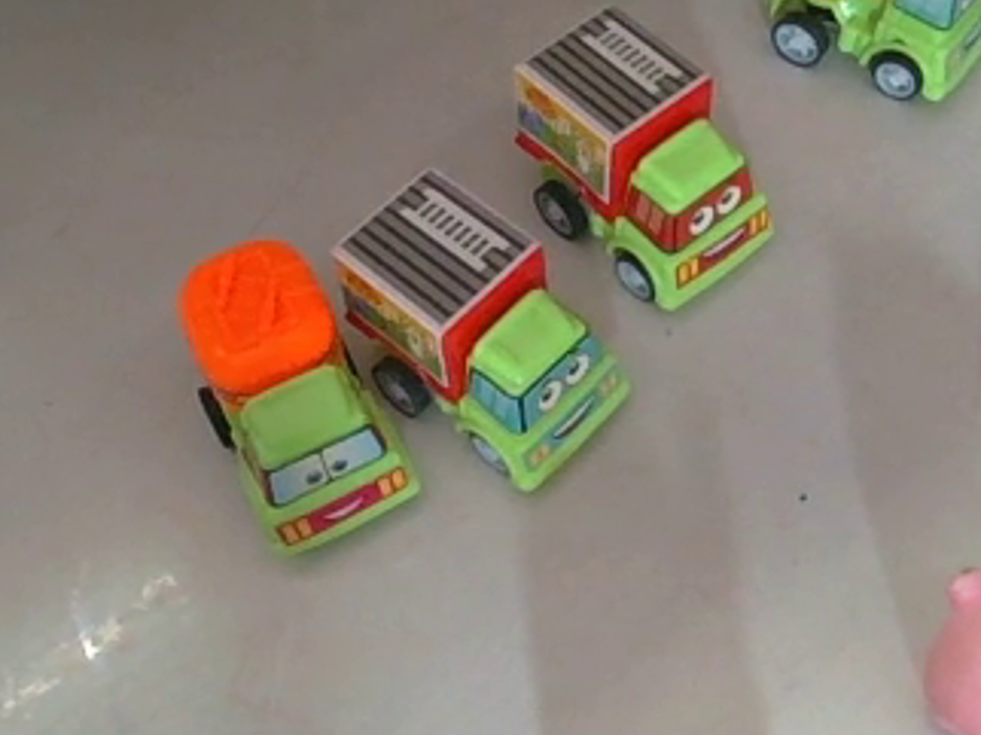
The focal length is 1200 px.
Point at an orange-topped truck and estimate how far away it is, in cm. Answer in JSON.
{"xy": [321, 452], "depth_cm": 20.6}
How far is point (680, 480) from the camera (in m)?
0.221
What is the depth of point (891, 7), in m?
0.248
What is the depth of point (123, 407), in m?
0.247
